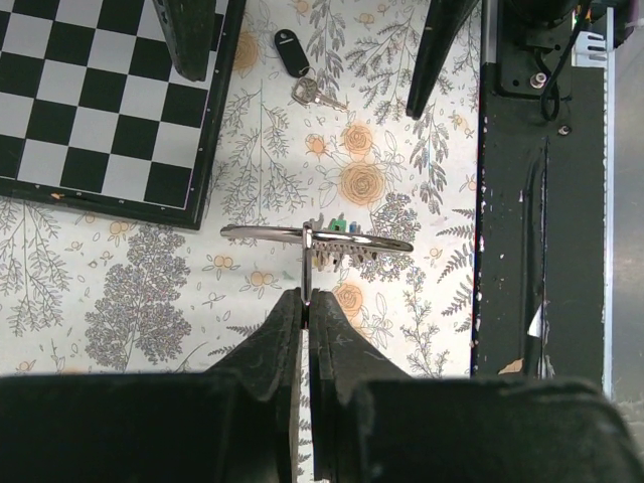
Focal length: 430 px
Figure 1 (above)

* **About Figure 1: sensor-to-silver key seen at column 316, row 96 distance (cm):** 40
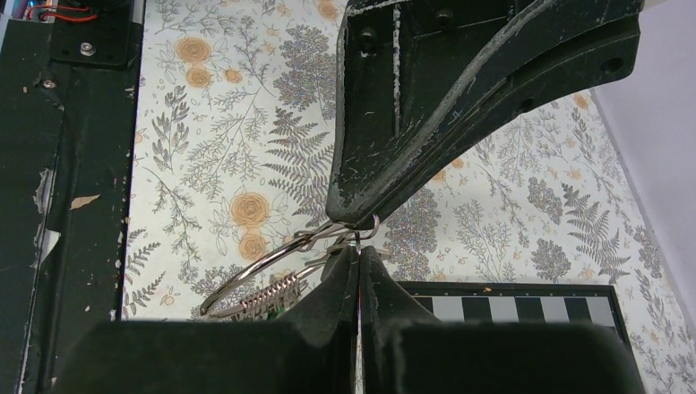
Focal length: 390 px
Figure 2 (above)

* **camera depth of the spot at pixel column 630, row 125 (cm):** 64
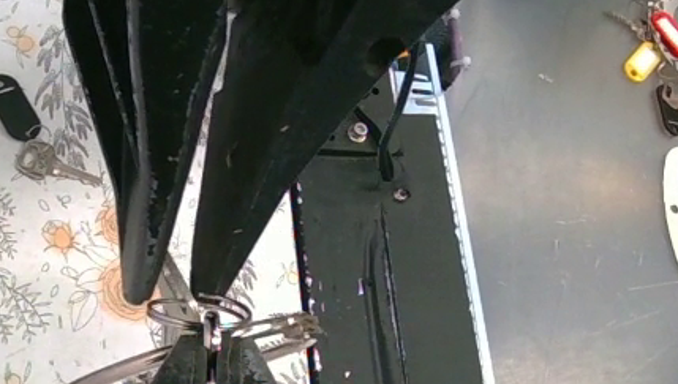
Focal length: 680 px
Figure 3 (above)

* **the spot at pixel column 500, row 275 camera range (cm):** 51
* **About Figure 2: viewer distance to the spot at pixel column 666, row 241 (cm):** 58
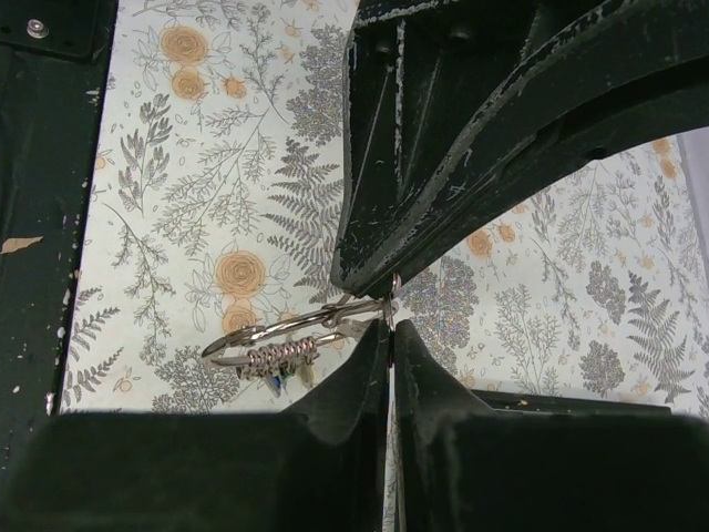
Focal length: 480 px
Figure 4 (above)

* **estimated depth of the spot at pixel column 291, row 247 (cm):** 42
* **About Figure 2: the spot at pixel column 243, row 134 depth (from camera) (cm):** 45
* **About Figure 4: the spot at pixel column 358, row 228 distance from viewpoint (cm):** 15
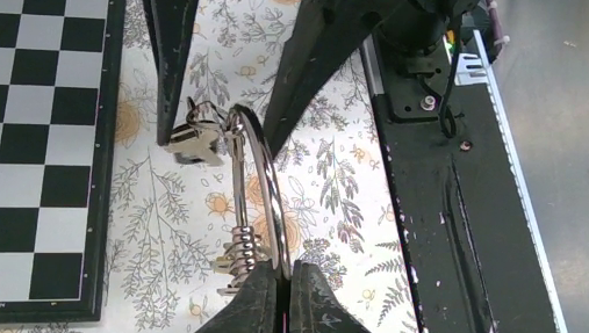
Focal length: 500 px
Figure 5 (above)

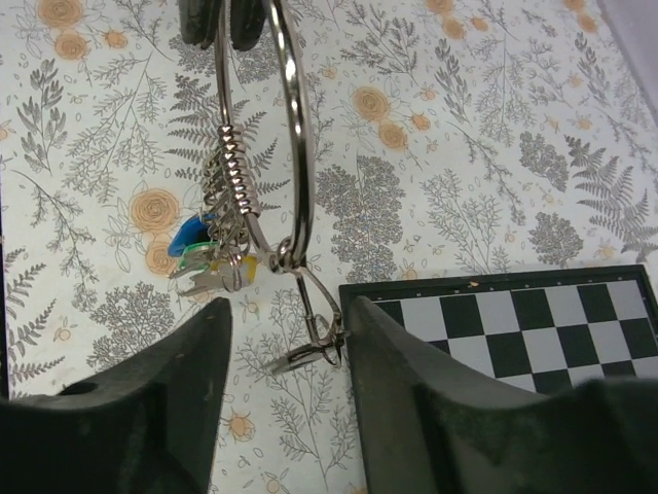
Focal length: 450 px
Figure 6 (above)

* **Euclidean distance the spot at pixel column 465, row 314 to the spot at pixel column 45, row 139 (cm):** 38
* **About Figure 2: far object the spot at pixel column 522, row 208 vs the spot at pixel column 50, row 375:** spot at pixel column 522, row 208
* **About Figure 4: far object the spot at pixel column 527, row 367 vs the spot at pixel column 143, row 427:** spot at pixel column 527, row 367
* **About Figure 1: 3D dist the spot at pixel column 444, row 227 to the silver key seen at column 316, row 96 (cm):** 17
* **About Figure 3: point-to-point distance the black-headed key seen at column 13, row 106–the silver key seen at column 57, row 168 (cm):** 5
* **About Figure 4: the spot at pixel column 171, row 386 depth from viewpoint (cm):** 36
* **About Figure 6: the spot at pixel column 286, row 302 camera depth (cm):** 36
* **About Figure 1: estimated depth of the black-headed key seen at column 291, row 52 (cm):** 40
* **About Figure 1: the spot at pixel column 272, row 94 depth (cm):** 40
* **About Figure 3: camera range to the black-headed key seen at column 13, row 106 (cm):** 41
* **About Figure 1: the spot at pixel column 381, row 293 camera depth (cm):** 39
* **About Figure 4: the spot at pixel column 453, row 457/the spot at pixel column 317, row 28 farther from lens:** spot at pixel column 317, row 28
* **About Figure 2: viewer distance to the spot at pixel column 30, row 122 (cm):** 38
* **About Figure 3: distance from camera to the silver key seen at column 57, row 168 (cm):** 41
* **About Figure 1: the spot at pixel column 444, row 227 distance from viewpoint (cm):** 40
